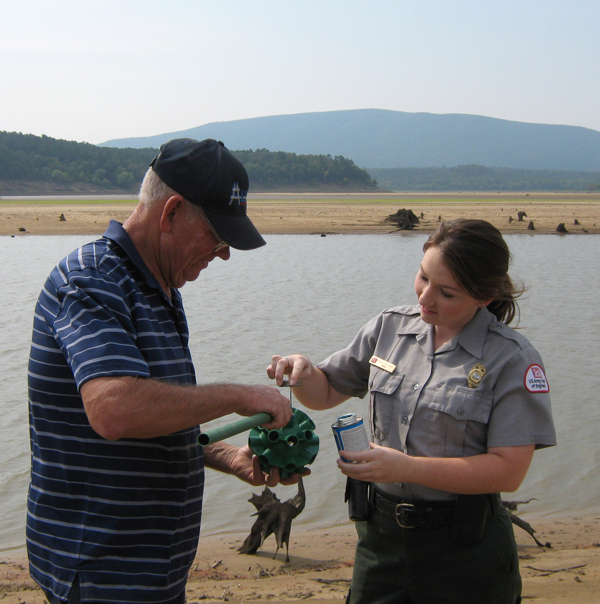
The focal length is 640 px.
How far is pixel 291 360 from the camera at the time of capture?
257cm

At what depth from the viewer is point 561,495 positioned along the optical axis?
5.80m

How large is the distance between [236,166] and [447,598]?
166cm

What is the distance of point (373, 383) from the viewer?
2502mm

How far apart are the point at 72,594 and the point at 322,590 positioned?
2367 millimetres

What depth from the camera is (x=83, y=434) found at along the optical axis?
6.18 feet

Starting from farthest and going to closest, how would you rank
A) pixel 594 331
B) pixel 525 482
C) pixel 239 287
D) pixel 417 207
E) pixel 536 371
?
pixel 417 207
pixel 239 287
pixel 594 331
pixel 525 482
pixel 536 371

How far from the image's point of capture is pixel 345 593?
3.86 meters

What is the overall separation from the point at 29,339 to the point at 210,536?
230 inches

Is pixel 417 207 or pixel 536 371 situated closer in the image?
pixel 536 371

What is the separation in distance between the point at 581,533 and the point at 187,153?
15.2ft

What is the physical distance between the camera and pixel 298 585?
13.2 ft

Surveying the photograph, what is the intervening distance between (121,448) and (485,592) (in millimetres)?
1337

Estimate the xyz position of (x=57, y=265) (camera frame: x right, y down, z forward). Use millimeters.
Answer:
(-713, -109, 1881)

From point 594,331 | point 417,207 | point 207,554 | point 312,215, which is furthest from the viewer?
point 417,207

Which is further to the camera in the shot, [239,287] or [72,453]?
[239,287]

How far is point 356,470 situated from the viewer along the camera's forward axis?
2109 mm

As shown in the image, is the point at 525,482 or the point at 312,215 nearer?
the point at 525,482

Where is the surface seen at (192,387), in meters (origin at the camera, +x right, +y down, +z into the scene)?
(-0.32, 0.25, 1.87)

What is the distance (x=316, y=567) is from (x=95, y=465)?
2.94 meters

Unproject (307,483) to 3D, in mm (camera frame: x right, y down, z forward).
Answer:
(65, 1668, 5891)

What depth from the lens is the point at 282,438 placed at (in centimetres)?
239

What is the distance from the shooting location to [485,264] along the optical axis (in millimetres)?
2330
